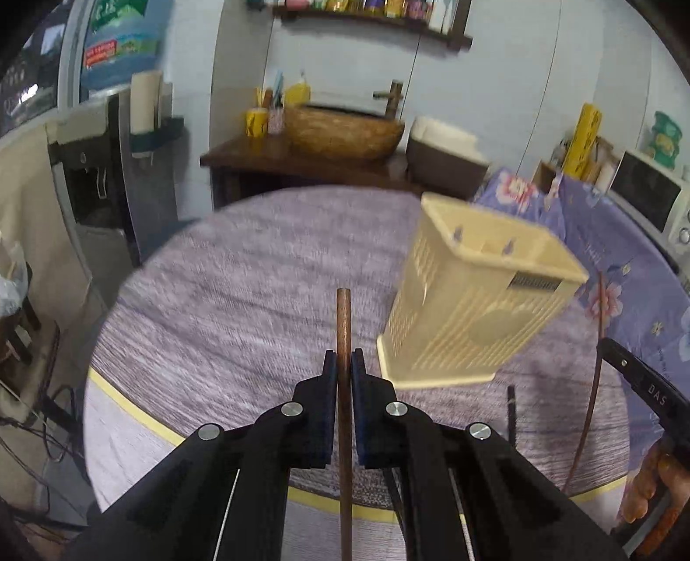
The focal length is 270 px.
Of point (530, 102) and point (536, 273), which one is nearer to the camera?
point (536, 273)

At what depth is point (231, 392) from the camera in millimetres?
199

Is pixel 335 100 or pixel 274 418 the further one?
pixel 335 100

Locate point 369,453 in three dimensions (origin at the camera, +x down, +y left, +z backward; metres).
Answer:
(0.049, -0.007, -0.065)

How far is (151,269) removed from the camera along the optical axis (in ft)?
0.93

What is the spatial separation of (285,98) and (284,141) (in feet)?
0.78

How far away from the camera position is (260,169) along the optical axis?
680mm

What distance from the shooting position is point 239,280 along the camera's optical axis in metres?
0.30

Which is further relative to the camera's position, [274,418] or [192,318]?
[192,318]

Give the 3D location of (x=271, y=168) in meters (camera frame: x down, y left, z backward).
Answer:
(-0.308, 0.202, -0.676)

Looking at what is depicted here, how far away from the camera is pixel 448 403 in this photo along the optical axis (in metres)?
0.22

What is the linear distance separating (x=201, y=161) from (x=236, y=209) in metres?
0.42

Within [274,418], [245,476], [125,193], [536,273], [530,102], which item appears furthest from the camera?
[530,102]

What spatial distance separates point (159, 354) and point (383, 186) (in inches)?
24.78

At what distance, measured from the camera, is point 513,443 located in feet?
0.62

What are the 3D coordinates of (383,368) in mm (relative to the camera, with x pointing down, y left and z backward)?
(83, -37, -242)

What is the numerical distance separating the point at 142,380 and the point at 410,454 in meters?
0.24

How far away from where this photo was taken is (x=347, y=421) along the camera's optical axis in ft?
0.37

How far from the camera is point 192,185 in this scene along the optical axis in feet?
2.57

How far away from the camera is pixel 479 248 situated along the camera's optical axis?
20.5cm

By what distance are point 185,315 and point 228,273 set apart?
0.258ft

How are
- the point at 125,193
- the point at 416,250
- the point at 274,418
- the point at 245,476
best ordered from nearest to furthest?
the point at 245,476
the point at 274,418
the point at 416,250
the point at 125,193

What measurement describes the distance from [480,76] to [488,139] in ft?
0.94
